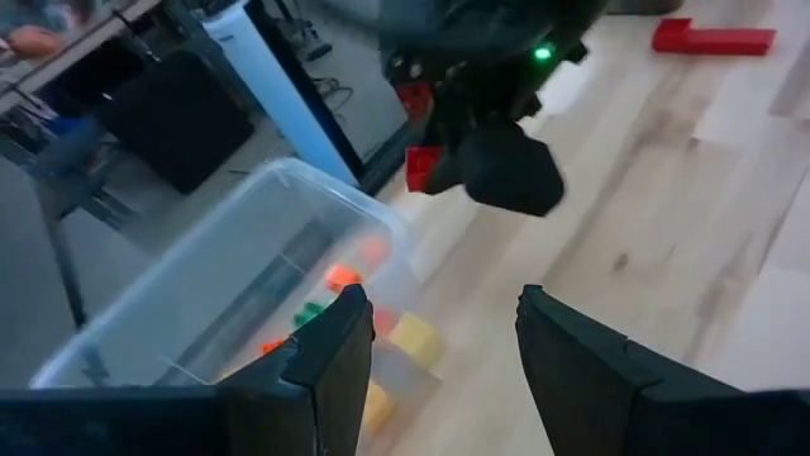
the small yellow block at 414,336 aperture needed: 3 cm
object length the small yellow block at 414,336: 5 cm
the small yellow block at 414,336 camera depth: 34 cm
